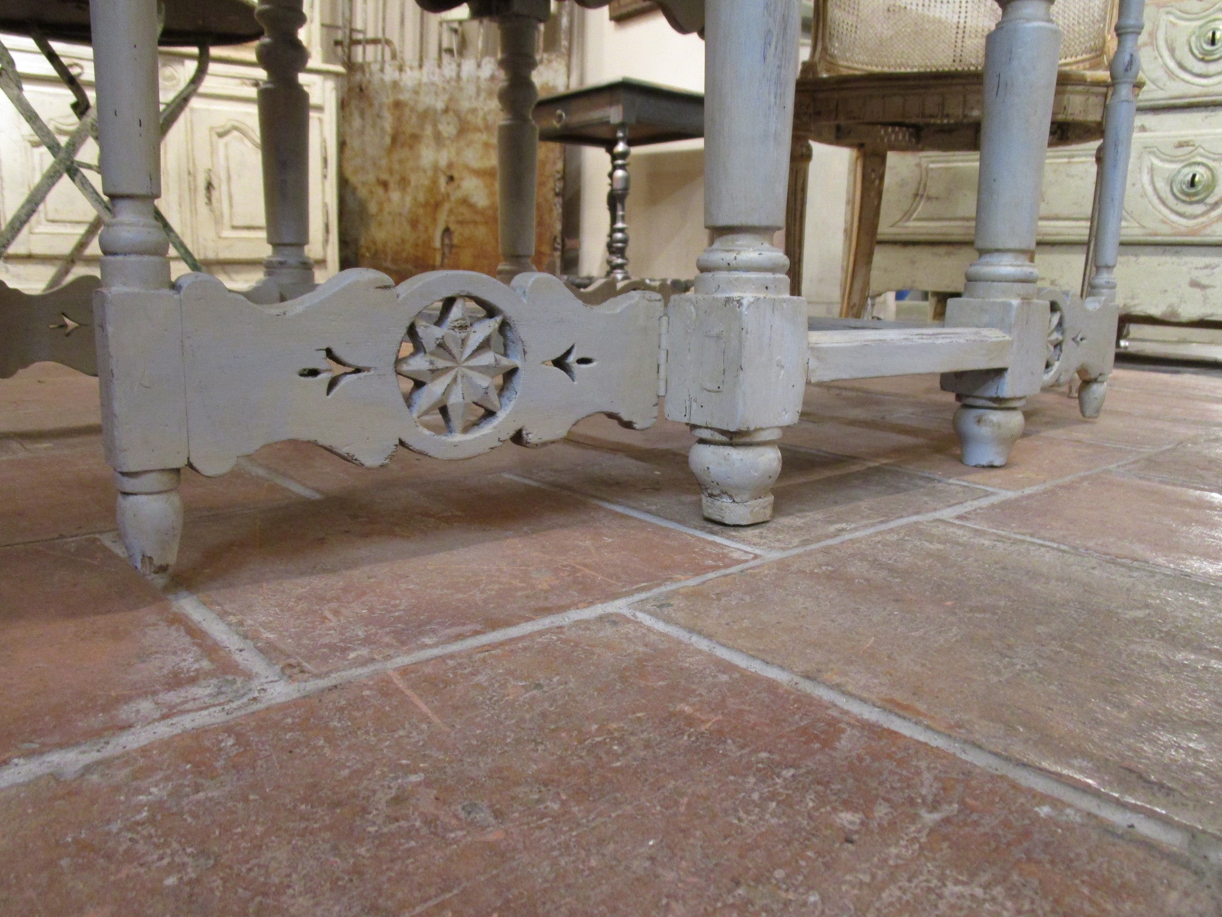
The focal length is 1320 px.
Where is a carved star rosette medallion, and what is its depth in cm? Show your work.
Pixel: (459, 368)
Endpoints: (443, 446), (469, 294)
Apparent size = √((469 - 443)² + (446 - 294)²) = 154 px
Physical size ≈ 11.9 cm
Depth = focal length × physical size / apparent size = 1320 × 11.9 / 154 = 102.0 cm
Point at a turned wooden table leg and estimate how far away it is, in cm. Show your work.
Pixel: (518, 144)
Endpoints: (508, 282), (518, 17)
Apparent size = √((518 - 508)² + (282 - 17)²) = 265 px
Physical size ≈ 36.5 cm
Depth = focal length × physical size / apparent size = 1320 × 36.5 / 265 = 181.8 cm
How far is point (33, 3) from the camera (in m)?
1.379
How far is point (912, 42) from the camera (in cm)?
184.8
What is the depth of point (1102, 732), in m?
0.809
